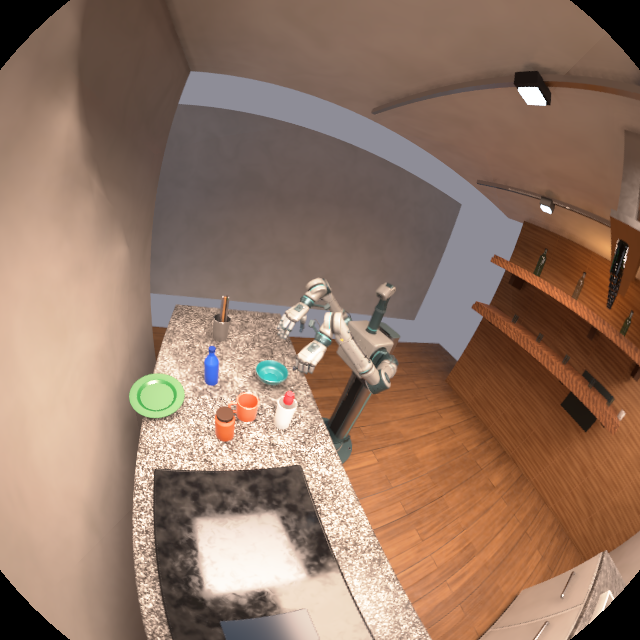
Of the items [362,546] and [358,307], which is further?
[358,307]

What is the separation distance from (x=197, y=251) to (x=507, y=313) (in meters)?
4.306

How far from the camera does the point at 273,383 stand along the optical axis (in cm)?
112.4

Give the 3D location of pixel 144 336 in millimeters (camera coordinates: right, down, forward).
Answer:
(-1424, 134, 1631)

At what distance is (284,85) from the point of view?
1.187 metres

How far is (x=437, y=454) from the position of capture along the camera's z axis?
206.1 centimetres

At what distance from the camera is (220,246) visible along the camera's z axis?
3.196 m

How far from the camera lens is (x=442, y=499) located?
5.171ft

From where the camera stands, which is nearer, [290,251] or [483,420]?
[483,420]

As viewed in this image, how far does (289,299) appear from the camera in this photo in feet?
13.198

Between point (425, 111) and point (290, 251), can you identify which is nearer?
point (425, 111)

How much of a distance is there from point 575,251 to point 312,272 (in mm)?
3793

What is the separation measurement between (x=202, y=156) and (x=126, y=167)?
225.6 cm

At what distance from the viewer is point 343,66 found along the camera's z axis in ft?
2.695

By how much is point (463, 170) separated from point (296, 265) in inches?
106.53

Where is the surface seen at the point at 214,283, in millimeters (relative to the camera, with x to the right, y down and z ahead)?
(-1598, -553, 3448)

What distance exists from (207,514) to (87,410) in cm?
70.7

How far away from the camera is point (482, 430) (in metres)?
2.509

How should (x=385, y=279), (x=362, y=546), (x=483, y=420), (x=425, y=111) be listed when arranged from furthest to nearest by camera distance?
(x=385, y=279)
(x=483, y=420)
(x=425, y=111)
(x=362, y=546)

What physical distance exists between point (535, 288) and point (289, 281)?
354.8 centimetres

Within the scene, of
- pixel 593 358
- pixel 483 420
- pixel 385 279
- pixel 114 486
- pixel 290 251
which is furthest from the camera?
pixel 385 279

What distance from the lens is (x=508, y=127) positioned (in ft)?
2.481

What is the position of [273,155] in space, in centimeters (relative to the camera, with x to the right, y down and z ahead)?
(-62.9, -222.4, 275.3)
